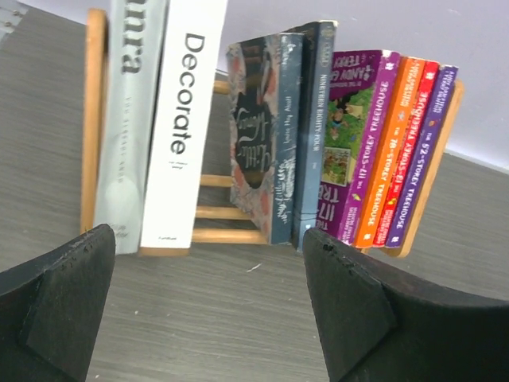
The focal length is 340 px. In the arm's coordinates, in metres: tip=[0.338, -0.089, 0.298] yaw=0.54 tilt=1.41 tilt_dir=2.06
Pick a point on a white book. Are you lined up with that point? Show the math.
White book: at (196, 16)
Going straight down, the gripper lands at: (137, 332)
Offset right in the image ≈ -0.008 m (measured parallel to the ground, though from here the point appears right of the landing spot)
Offset up in the image ≈ 0.165 m
Image right, in the arm's axes = (cos(yaw), sin(yaw)) = (cos(0.54), sin(0.54)) = (0.858, 0.514)
Image up, in the arm's axes = (-sin(yaw), cos(yaw)) = (-0.514, 0.858)
Move = offset right · image right + offset up · image up = -0.008 · (0.858, 0.514) + 0.165 · (-0.514, 0.858) = (-0.092, 0.137) m
New position = tip + move = (0.338, -0.089) + (-0.092, 0.137) = (0.246, 0.048) m
Distance to move = √((-0.092)² + 0.137²) = 0.165 m
Lined up (within 0.02 m)? 0.165 ≥ 0.02, so no
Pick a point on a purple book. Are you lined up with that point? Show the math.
Purple book: at (444, 85)
Going straight down, the gripper lands at: (137, 332)
Offset right in the image ≈ 0.246 m
Offset up in the image ≈ 0.199 m
Image right, in the arm's axes = (cos(yaw), sin(yaw)) = (cos(0.54), sin(0.54)) = (0.858, 0.514)
Image up, in the arm's axes = (-sin(yaw), cos(yaw)) = (-0.514, 0.858)
Move = offset right · image right + offset up · image up = 0.246 · (0.858, 0.514) + 0.199 · (-0.514, 0.858) = (0.109, 0.297) m
New position = tip + move = (0.338, -0.089) + (0.109, 0.297) = (0.447, 0.208) m
Distance to move = √(0.109² + 0.297²) = 0.316 m
Lined up (within 0.02 m)? 0.316 ≥ 0.02, so no
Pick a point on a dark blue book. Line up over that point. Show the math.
Dark blue book: at (264, 57)
Going straight down, the gripper lands at: (137, 332)
Offset right in the image ≈ 0.069 m
Offset up in the image ≈ 0.210 m
Image right, in the arm's axes = (cos(yaw), sin(yaw)) = (cos(0.54), sin(0.54)) = (0.858, 0.514)
Image up, in the arm's axes = (-sin(yaw), cos(yaw)) = (-0.514, 0.858)
Move = offset right · image right + offset up · image up = 0.069 · (0.858, 0.514) + 0.210 · (-0.514, 0.858) = (-0.049, 0.216) m
New position = tip + move = (0.338, -0.089) + (-0.049, 0.216) = (0.289, 0.127) m
Distance to move = √((-0.049)² + 0.216²) = 0.221 m
Lined up before the move (within 0.02 m)? 0.221 ≥ 0.02, so no
